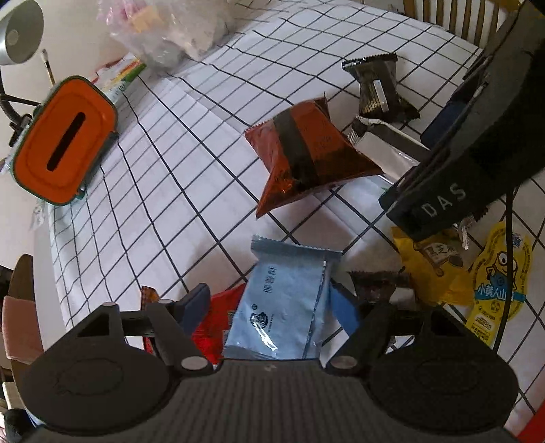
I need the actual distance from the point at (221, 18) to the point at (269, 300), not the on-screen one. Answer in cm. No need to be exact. 44
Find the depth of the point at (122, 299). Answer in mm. 227
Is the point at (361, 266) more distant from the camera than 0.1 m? Yes
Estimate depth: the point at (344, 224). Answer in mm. 178
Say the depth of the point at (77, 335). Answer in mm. 62
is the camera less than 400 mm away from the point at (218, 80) Yes
